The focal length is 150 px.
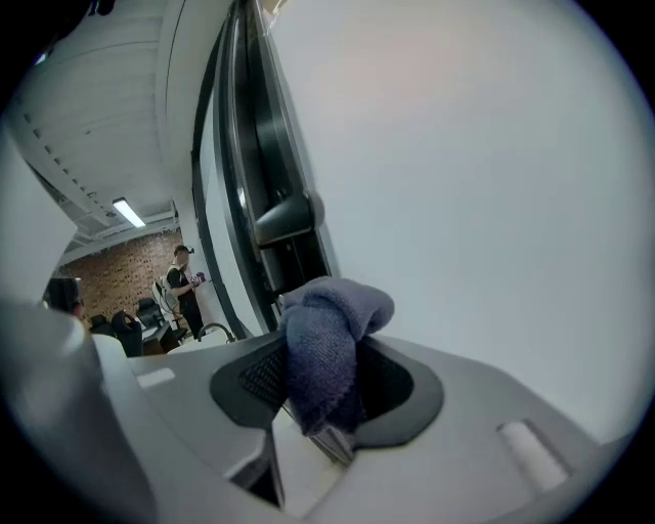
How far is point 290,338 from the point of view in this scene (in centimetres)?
8.7

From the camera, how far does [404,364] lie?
0.194ft

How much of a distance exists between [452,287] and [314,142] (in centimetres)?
18.7

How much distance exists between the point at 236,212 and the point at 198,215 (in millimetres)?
1678

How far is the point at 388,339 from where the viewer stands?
87 mm

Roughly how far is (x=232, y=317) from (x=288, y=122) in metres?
1.871

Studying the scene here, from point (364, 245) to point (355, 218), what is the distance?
2.6cm

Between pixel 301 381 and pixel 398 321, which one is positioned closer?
pixel 301 381

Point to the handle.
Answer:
(288, 217)

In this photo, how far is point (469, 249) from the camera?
0.271 ft

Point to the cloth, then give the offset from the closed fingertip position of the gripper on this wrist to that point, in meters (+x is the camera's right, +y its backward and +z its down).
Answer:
[321,347], offset (0.004, 0.026, -0.002)

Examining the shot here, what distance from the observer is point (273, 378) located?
0.073m

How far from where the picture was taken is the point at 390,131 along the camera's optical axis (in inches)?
3.69

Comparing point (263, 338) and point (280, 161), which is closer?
point (263, 338)

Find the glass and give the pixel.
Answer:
(461, 205)

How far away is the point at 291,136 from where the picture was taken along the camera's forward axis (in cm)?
14.9

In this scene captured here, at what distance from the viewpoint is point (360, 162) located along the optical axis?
4.69 inches

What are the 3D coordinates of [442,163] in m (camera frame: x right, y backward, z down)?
(0.076, -0.079, -0.063)

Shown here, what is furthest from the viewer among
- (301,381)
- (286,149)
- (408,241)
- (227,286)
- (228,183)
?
(227,286)

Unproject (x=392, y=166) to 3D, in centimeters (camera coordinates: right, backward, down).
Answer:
(4.9, -10.3, -7.0)
